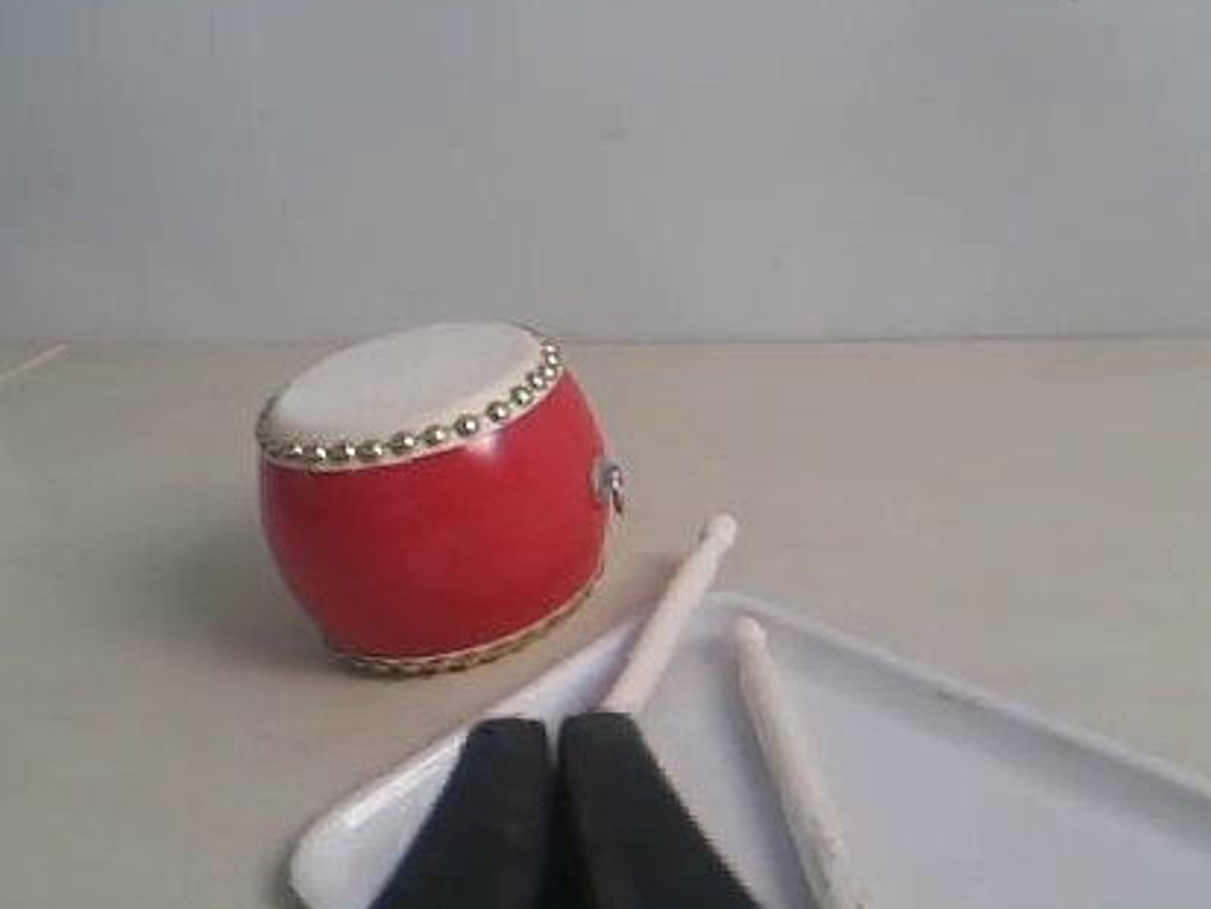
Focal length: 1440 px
What's the depth of the red drum in this frame? Round it.
=> 51 cm
For the red drum, is its width over 20 cm? True or false?
=> False
